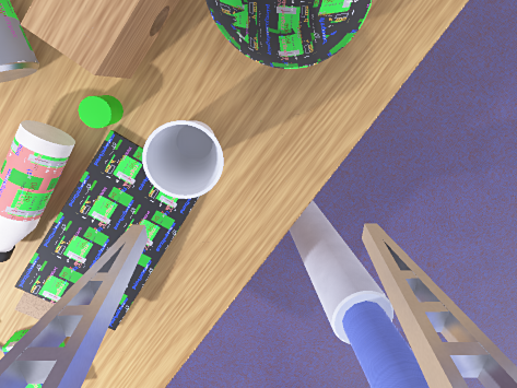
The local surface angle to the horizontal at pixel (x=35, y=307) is 0 degrees.
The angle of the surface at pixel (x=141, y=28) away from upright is 0 degrees.
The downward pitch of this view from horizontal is 71 degrees.
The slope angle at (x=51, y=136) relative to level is 89 degrees.
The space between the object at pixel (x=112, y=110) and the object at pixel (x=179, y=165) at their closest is 2 inches.
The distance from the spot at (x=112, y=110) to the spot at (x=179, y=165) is 3 inches.
